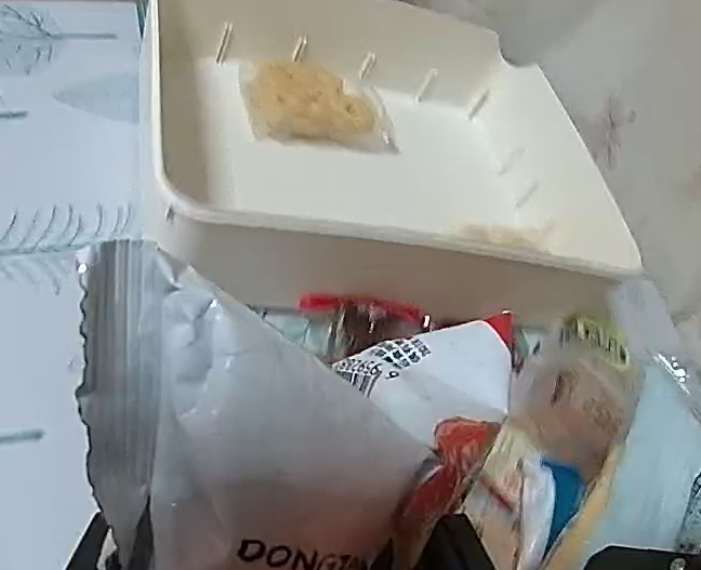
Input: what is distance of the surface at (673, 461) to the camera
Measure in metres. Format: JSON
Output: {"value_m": 0.217}
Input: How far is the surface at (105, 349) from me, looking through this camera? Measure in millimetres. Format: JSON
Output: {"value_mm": 80}
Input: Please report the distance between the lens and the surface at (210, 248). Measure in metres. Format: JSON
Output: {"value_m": 0.311}
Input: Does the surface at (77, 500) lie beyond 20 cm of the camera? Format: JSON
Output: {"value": true}
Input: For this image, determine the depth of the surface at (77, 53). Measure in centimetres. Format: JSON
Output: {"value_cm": 44.6}
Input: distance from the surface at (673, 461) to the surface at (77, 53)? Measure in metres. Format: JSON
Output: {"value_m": 0.456}
